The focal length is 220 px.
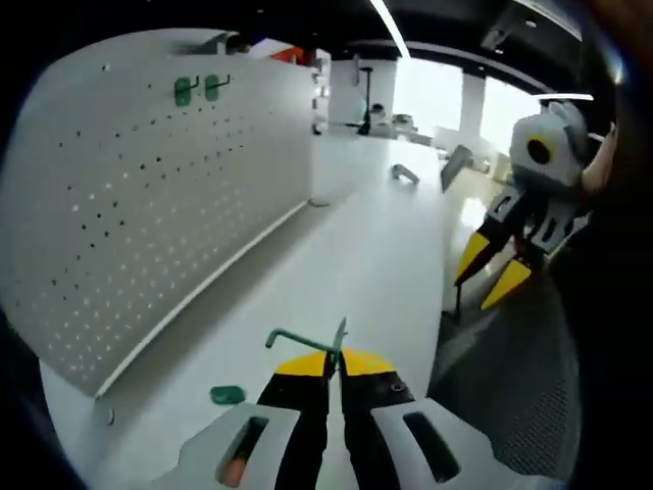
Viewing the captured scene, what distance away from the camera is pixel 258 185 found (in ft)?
1.316

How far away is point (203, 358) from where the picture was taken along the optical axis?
233 mm

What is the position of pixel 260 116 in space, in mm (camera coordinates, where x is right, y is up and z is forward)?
(-127, 247, 336)

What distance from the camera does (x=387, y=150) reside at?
125.8 centimetres

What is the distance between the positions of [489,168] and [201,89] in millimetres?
5672

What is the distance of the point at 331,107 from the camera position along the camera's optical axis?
4456 mm

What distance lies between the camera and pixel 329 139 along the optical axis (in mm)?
1551

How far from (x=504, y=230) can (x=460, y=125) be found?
5.602 meters

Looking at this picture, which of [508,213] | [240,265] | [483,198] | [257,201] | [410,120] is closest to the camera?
[508,213]

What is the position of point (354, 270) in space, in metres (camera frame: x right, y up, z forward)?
(0.045, -0.036, 0.384)

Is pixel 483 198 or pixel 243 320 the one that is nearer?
pixel 243 320

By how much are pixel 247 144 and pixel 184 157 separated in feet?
0.429

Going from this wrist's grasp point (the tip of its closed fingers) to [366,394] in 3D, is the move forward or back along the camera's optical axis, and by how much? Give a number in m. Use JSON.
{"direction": "back", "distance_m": 0.060}

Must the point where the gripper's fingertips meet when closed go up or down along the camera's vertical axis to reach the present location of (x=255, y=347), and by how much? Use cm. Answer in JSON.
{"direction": "down", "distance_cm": 8.1}

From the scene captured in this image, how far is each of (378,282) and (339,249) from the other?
111mm

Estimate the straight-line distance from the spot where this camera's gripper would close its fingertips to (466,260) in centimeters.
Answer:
12.8

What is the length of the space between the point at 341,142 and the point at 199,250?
4.523 feet

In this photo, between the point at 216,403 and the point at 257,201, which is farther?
the point at 257,201

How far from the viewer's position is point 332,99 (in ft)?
14.260

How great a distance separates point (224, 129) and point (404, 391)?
37.8 centimetres

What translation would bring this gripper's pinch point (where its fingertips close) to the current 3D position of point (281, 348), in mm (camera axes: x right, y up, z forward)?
(-60, -80, 136)

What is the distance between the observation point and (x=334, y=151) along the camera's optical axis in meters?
1.163

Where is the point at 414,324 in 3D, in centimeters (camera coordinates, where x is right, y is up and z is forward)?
(12.7, -11.0, 29.0)

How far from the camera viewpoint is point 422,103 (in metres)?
3.977

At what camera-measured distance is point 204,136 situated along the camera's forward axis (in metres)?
0.250

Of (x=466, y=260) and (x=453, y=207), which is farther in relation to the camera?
(x=453, y=207)

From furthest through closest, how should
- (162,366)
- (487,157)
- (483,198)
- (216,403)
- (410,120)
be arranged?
(487,157) → (410,120) → (483,198) → (162,366) → (216,403)
